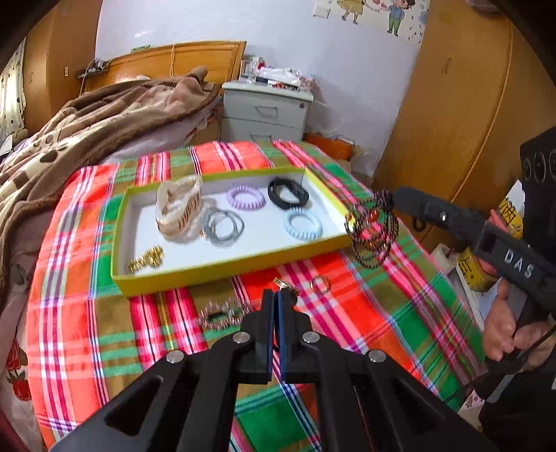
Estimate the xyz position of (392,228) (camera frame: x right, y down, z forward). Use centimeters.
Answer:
(9.0, -0.8, 14.6)

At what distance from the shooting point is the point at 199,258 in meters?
0.217

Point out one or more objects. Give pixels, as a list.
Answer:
- gold chain (145, 259)
- pale blue coil tie (302, 224)
- purple coil tie (245, 198)
- small gold-toned charm (286, 285)
- small ring (320, 282)
- dark beaded bracelet (373, 232)

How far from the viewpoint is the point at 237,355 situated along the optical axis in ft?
0.233

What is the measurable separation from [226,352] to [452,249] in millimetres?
1087

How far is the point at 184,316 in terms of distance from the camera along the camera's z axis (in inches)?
6.91

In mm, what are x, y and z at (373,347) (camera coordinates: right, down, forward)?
(99, 109, 179)

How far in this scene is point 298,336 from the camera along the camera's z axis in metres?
0.079

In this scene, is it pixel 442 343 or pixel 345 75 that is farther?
pixel 345 75

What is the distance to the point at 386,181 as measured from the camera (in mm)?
1214

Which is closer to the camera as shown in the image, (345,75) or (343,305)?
(343,305)

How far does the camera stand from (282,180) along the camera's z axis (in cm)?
32.5

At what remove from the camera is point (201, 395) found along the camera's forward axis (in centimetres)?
4.9

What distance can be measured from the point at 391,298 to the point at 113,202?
408 millimetres

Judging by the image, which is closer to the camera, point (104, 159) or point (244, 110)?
point (104, 159)

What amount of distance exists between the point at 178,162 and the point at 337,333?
35.4 cm

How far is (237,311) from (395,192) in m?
0.166

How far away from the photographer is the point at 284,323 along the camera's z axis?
0.088 metres
